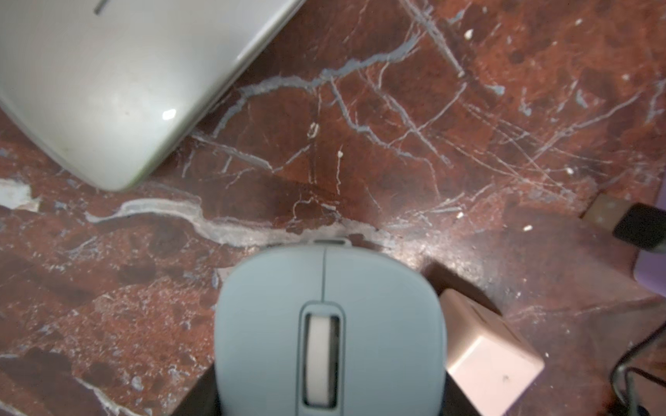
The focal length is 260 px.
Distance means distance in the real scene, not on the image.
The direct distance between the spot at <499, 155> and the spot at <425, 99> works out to 4 centimeters.
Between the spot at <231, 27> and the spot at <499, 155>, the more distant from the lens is the spot at <499, 155>.
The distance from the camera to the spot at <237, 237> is 11 centimeters.
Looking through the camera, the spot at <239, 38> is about 7 centimeters away.
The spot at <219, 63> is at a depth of 8 centimeters.
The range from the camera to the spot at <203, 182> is 10 centimeters.
